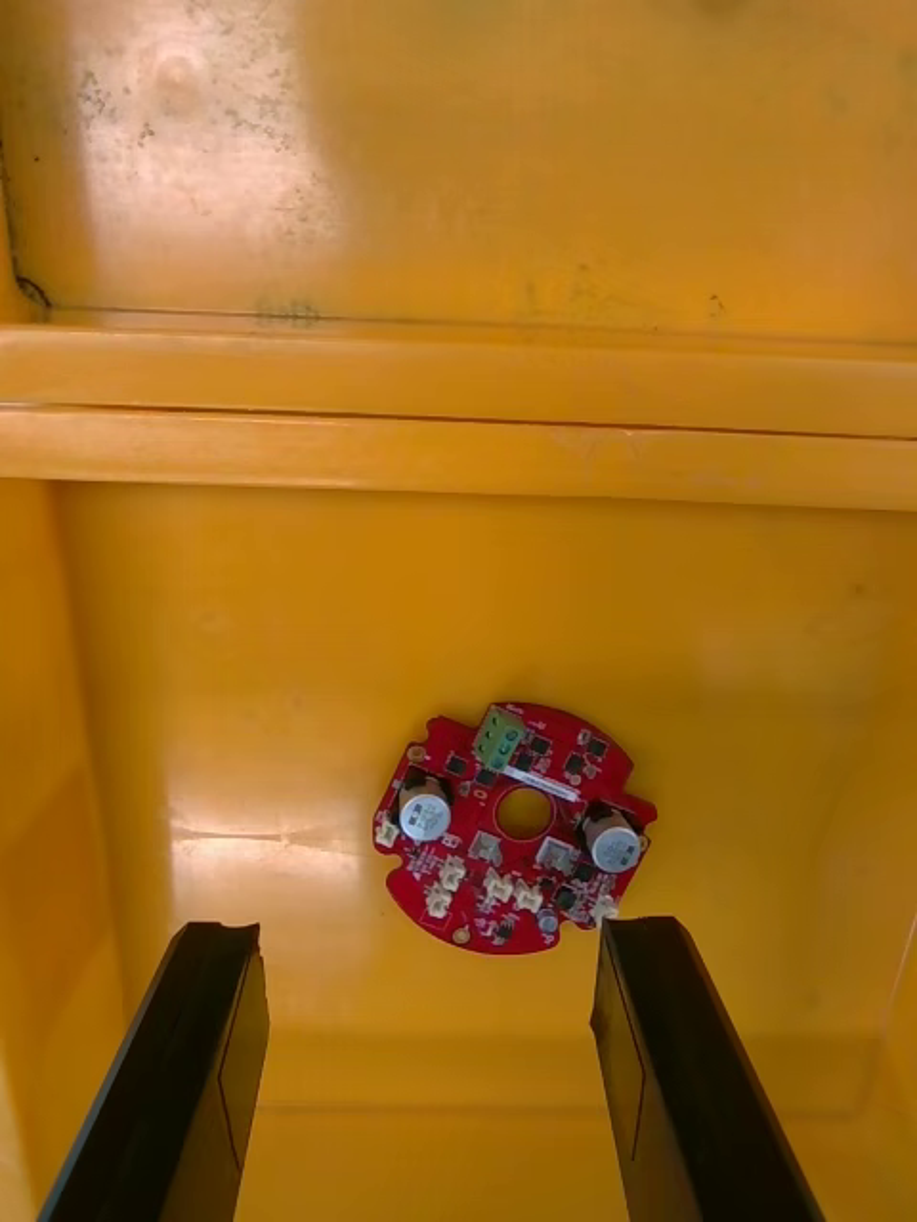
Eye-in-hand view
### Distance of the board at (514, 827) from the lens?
Around 10.1 inches

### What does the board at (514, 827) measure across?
Around 3.6 inches

